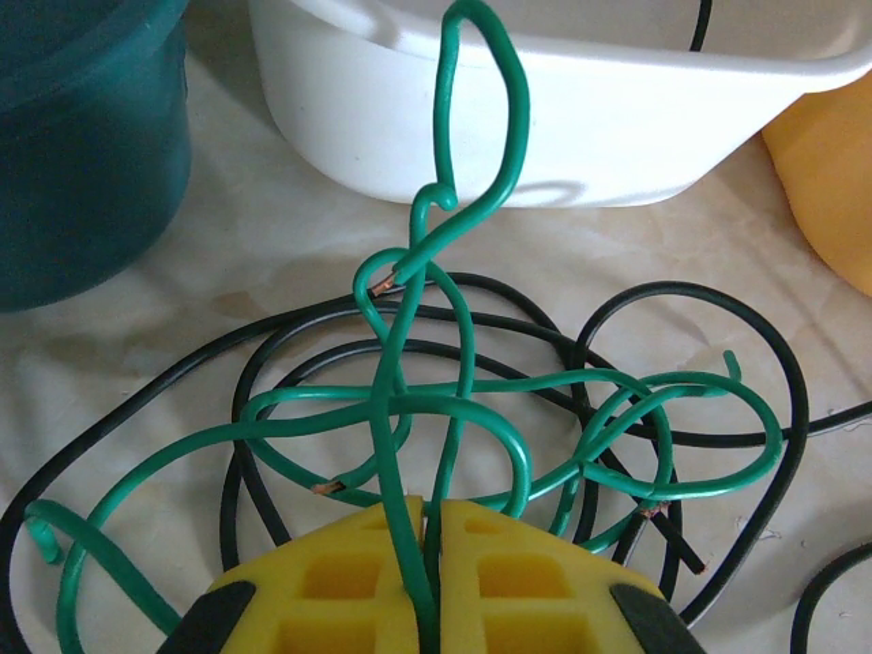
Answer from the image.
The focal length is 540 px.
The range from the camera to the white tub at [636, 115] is 4.5in.
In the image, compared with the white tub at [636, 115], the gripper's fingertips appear lower.
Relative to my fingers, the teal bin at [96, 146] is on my left.
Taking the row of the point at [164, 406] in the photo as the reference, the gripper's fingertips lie below it.
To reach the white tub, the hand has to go right.
